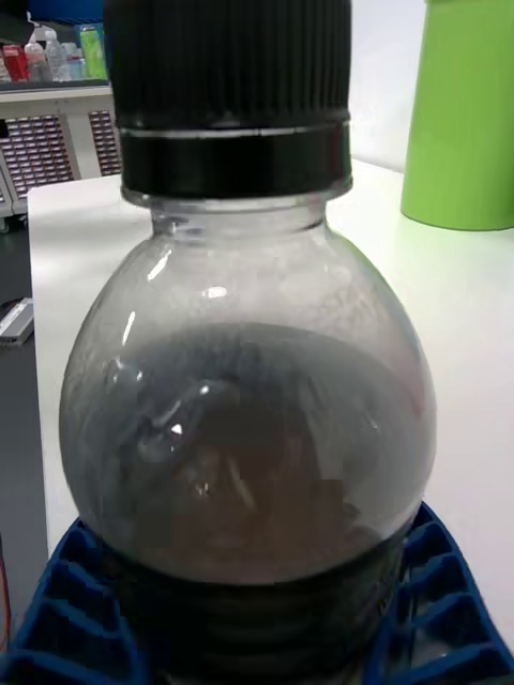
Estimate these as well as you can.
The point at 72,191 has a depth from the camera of 70.8 centimetres.
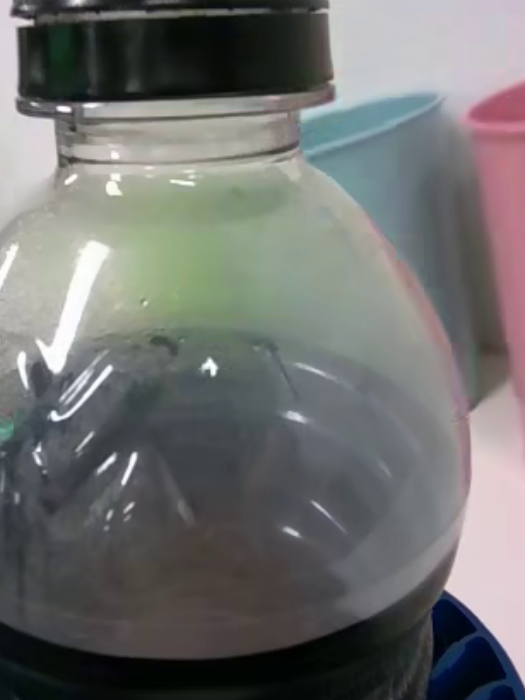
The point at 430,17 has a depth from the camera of 48.8 centimetres.
